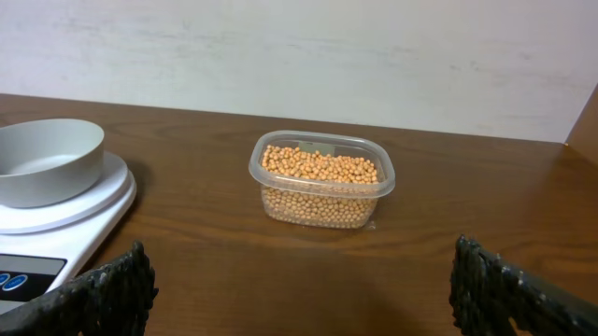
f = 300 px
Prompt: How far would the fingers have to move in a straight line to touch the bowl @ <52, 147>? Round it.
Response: About 38 cm

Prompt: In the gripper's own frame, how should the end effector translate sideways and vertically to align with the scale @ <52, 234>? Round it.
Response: Left 23 cm, then down 10 cm

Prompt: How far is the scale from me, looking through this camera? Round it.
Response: About 28 cm

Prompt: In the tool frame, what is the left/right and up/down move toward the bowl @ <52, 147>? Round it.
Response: Left 28 cm, then down 5 cm

